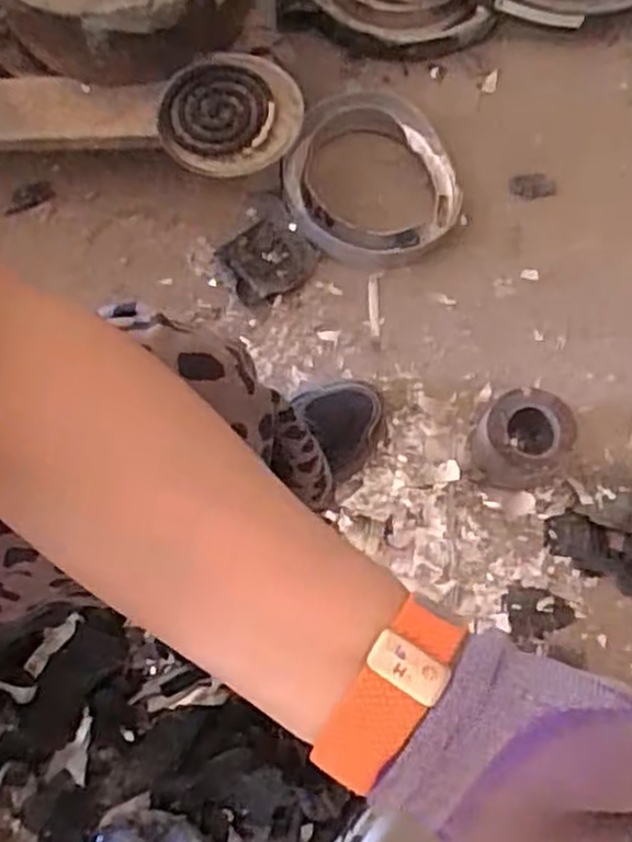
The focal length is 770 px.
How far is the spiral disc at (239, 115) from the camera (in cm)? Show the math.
Opposite edges: (157, 115), (304, 115)
True size ≈ 14.6 cm
Size in the image = 304 - 157 = 147 px
Distance = focal length * true size / size in the image = 770 * 14.6 / 147 = 76.5 cm
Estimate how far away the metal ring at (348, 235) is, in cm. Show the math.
Opposite edges: (281, 184), (459, 185)
True size ≈ 20.1 cm
Size in the image = sqrt((459 - 281)^2 + (185 - 184)^2) = 178 px
Distance = focal length * true size / size in the image = 770 * 20.1 / 178 = 86.9 cm
